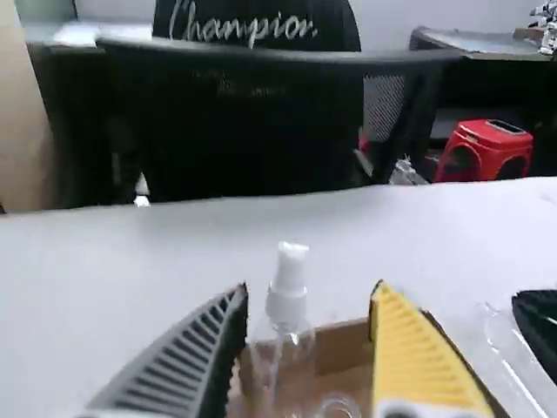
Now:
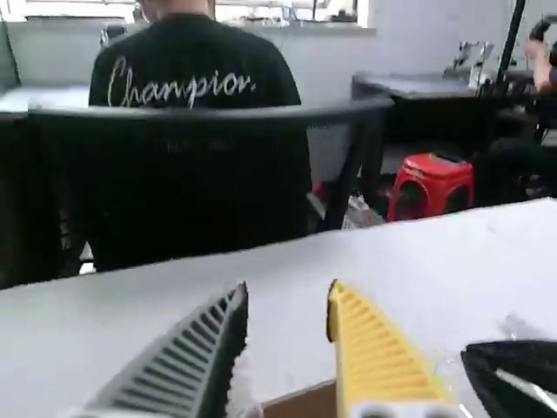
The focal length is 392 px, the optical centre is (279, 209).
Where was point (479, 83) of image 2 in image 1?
[553, 47]
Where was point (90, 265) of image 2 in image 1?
[143, 197]
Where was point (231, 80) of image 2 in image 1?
[293, 23]
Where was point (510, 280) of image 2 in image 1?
out of view
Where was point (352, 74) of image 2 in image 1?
[412, 28]
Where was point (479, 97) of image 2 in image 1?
[551, 62]
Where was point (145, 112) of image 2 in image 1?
[207, 47]
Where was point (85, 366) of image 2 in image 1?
[141, 284]
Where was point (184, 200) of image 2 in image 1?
[236, 142]
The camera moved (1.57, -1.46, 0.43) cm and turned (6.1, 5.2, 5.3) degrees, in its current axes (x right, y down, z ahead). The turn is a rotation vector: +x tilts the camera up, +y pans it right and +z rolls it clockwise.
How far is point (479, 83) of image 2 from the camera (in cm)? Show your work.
In image 1: (553, 47)
Lens distortion: small
Corrected for the turn = (553, 47) rotated by (-6.1, -5.2, -5.3) degrees = (482, 81)
Disparity in x = 482 - 479 = 3 px, too small to triangulate
Depth by eye: about 162.8 cm
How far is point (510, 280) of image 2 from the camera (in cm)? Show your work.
In image 1: out of view, so can't triangulate
Depth by eye: about 45.6 cm
